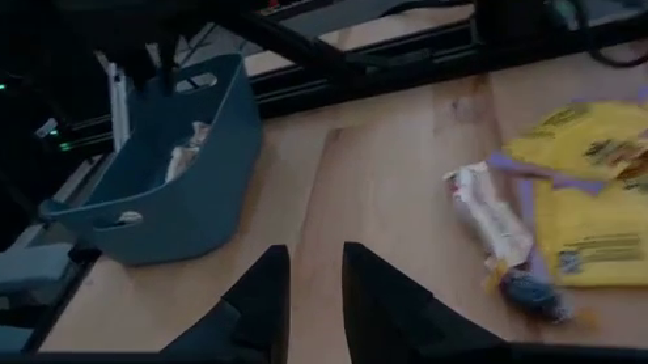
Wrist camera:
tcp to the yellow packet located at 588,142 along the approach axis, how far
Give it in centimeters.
approximately 14 cm
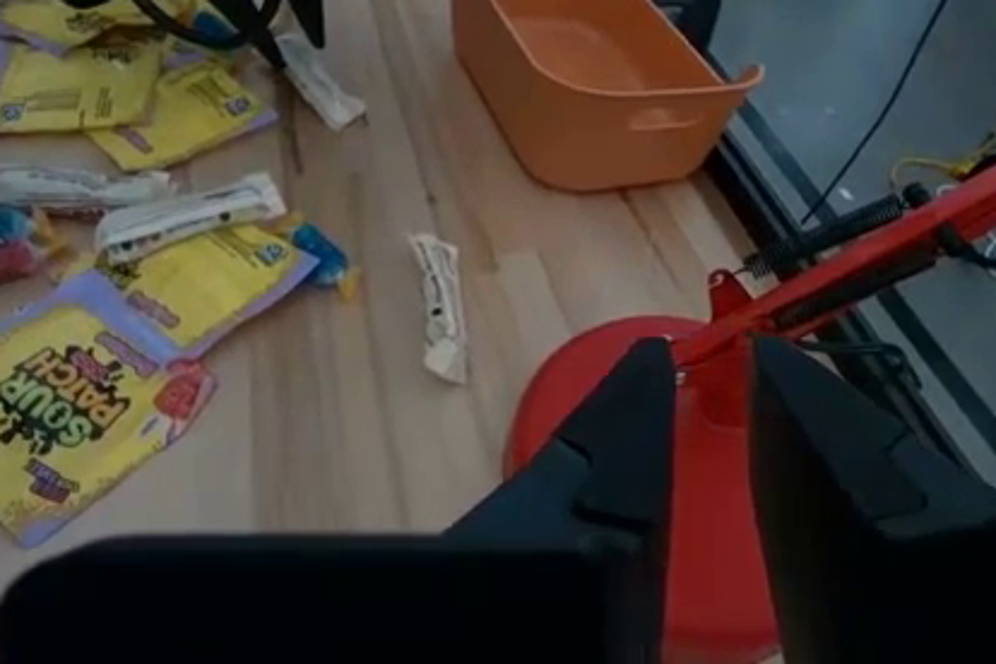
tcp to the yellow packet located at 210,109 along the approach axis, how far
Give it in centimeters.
approximately 31 cm
